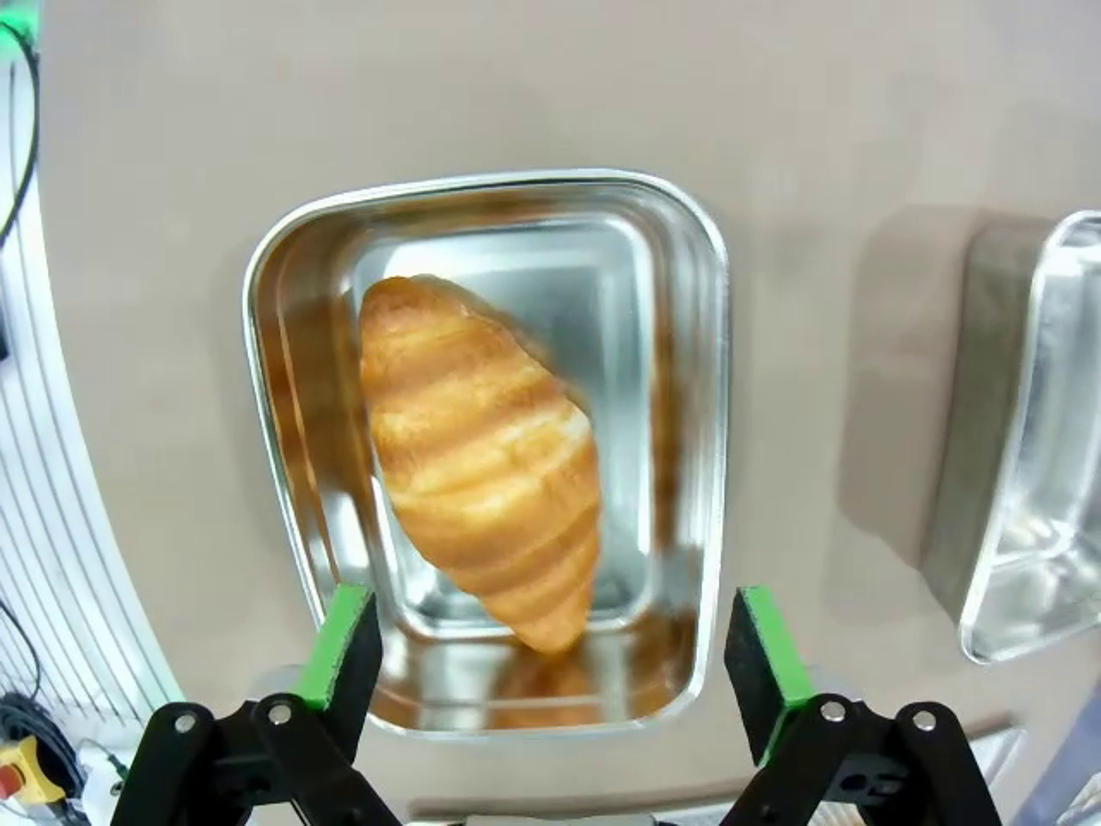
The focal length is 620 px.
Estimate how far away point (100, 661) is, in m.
0.45
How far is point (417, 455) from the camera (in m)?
0.18
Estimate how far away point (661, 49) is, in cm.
17.7
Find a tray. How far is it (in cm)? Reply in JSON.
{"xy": [602, 258], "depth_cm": 19.6}
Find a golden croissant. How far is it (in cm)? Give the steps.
Position in the image: (484, 439)
Edge pixels: (388, 489), (590, 432)
Size in pixels = √((590 - 388)² + (489 - 432)²) = 210 px
True size ≈ 6.5 cm
Distance from the camera = focal length × true size / size in pixels = 620 × 6.5 / 210 = 19.2 cm
